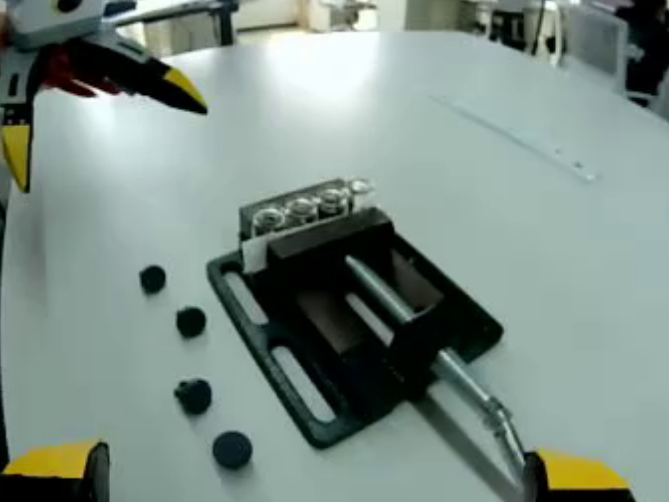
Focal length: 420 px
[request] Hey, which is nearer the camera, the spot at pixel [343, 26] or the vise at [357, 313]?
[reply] Should be the vise at [357, 313].
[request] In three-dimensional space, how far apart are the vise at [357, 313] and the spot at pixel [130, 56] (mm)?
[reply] About 274 millimeters, straight-line.
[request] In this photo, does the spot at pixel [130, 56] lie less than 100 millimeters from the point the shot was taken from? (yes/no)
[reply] no
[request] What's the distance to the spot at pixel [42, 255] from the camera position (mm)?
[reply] Estimated at 283 millimeters.
